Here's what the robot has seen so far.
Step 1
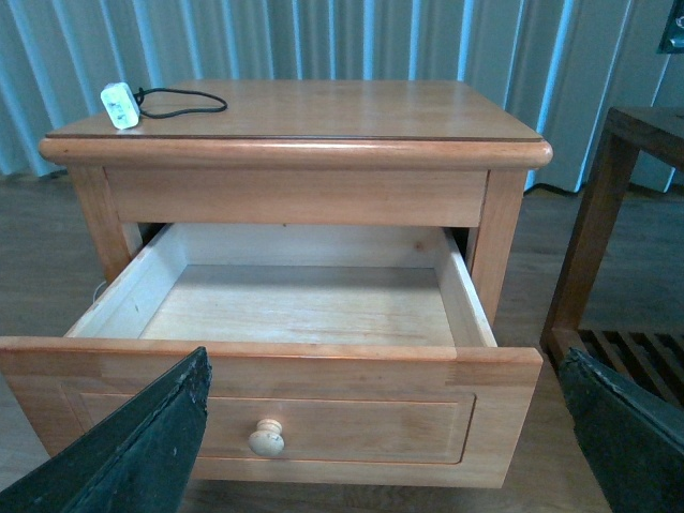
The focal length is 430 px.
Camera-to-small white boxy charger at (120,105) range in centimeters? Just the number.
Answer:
40.3
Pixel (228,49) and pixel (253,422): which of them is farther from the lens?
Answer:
pixel (228,49)
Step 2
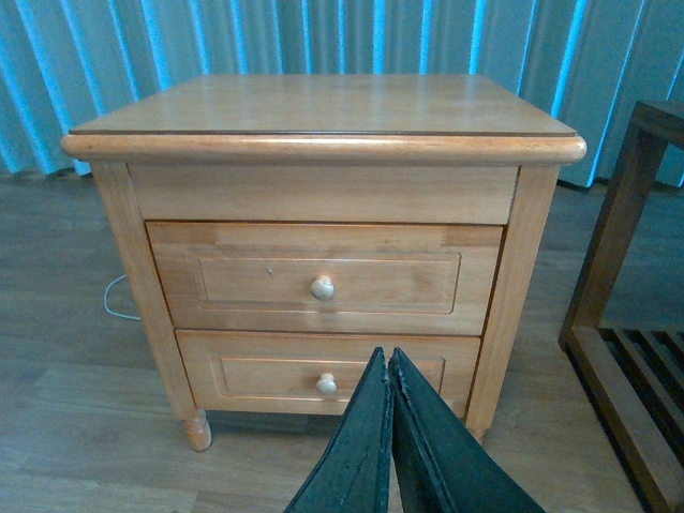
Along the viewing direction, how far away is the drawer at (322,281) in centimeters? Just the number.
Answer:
45.6
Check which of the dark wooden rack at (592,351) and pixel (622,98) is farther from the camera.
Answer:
pixel (622,98)
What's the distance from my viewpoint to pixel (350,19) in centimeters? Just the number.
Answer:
137.1
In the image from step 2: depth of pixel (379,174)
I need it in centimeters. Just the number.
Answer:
40.0
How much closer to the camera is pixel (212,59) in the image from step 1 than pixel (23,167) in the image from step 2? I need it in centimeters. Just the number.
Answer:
31.9
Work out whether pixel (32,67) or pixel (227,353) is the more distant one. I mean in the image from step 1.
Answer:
pixel (32,67)
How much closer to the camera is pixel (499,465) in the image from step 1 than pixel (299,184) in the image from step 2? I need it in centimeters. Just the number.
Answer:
7.9
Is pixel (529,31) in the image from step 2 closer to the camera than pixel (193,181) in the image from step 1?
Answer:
no
